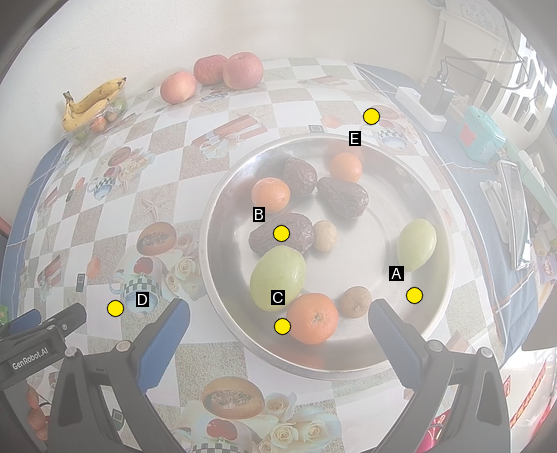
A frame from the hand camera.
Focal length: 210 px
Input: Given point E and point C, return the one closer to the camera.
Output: Looks like point C.
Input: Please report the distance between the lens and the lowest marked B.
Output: Looks like 170 millimeters.
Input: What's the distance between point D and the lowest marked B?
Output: 195 millimeters
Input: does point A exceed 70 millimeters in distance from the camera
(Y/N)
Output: Y
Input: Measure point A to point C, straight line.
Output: Looks like 125 millimeters.
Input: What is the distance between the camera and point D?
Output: 174 millimeters, roughly.
